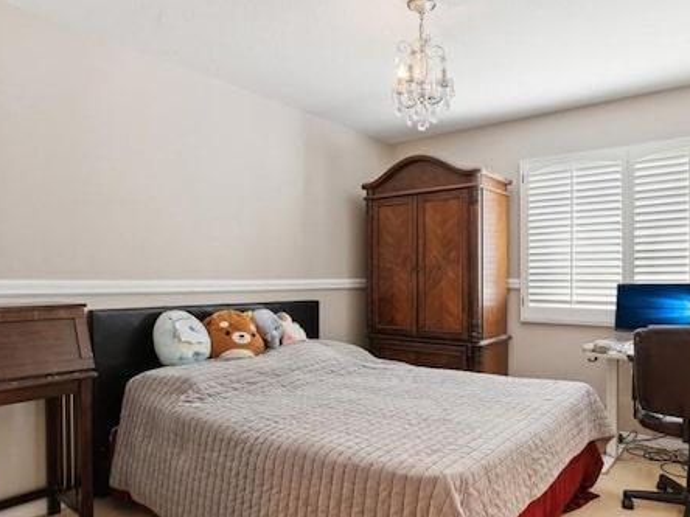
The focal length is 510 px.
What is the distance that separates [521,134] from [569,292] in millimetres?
1341

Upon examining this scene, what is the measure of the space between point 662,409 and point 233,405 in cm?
198

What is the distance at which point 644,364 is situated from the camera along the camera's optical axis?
2257 mm

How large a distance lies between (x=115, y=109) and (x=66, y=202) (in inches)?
23.8

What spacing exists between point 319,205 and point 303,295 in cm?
75

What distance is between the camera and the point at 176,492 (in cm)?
224

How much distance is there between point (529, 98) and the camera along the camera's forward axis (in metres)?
3.57

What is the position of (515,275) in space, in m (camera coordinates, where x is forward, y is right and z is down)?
(3.98, 1.38, 0.14)

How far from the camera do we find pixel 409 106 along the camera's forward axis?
2.38 m

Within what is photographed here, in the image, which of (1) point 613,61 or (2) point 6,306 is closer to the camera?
(2) point 6,306

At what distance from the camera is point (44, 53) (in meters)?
2.81

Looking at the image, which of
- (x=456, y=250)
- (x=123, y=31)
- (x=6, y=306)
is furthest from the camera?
(x=456, y=250)

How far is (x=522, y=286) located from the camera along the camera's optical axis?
3.91m

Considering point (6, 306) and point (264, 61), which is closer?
point (6, 306)

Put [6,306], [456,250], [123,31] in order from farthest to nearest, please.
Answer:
[456,250] → [123,31] → [6,306]

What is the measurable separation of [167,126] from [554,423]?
275cm

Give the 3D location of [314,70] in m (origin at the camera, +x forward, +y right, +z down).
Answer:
(3.27, -0.17, -1.17)

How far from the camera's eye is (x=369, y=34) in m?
2.75

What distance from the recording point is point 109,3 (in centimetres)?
262

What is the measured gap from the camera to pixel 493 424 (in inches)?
75.5

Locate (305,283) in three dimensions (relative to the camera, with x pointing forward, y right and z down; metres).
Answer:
(4.04, -0.29, 0.20)

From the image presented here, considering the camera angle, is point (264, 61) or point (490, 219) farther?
point (490, 219)

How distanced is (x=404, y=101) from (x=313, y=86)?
1.33m
